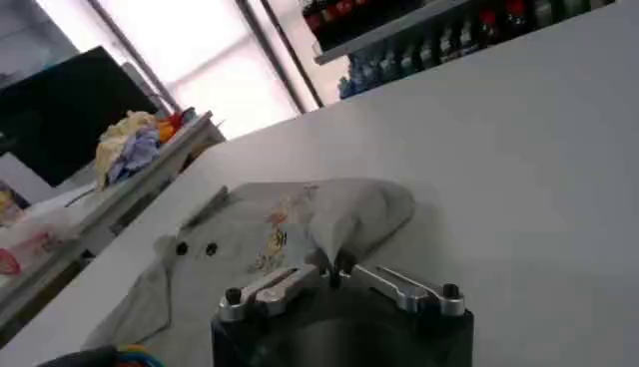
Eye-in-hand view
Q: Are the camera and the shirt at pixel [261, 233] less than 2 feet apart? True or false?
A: true
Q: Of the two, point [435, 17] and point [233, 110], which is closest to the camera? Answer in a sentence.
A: Checking point [435, 17] against point [233, 110], the one with less depth is point [435, 17].
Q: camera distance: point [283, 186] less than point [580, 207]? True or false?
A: false
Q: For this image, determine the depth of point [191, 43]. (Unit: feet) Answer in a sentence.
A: From the look of it, point [191, 43] is 7.7 feet from the camera.
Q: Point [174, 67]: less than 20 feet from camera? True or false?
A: true
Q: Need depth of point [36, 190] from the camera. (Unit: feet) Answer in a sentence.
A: Point [36, 190] is at a depth of 7.2 feet.
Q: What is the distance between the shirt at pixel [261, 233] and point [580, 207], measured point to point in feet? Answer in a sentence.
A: The Euclidean distance from the shirt at pixel [261, 233] to point [580, 207] measures 0.9 feet.
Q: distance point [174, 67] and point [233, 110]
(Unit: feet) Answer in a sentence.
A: From point [174, 67] to point [233, 110] it is 1.8 feet.
